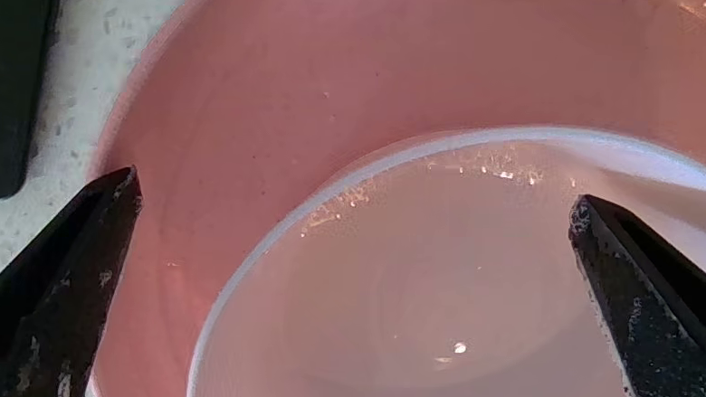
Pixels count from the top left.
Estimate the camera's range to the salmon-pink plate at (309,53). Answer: Roughly 137 mm from the viewpoint.
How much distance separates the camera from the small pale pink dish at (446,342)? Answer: Looks like 157 mm.
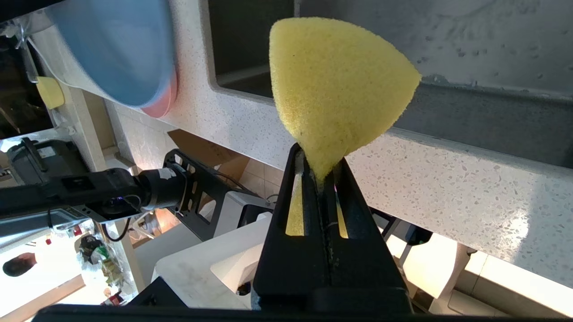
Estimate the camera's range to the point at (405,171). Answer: Roughly 314 mm from the viewpoint.
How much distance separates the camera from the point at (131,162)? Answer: Looks like 3413 mm.
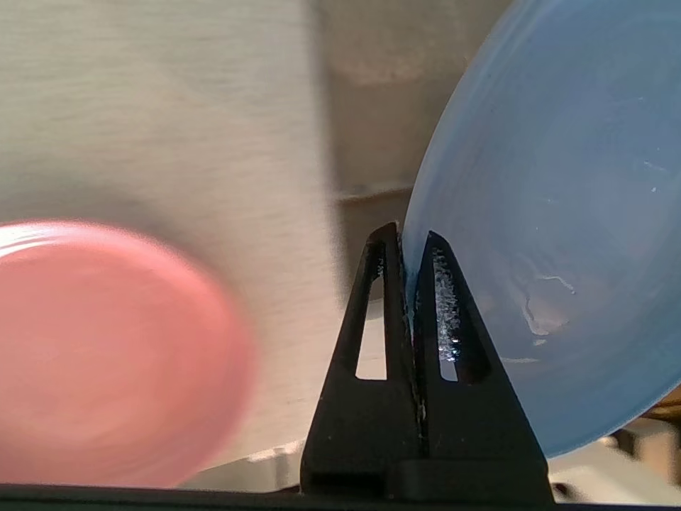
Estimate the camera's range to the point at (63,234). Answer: Roughly 254 mm from the viewpoint.
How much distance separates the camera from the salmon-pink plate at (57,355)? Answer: Looks like 280 mm.
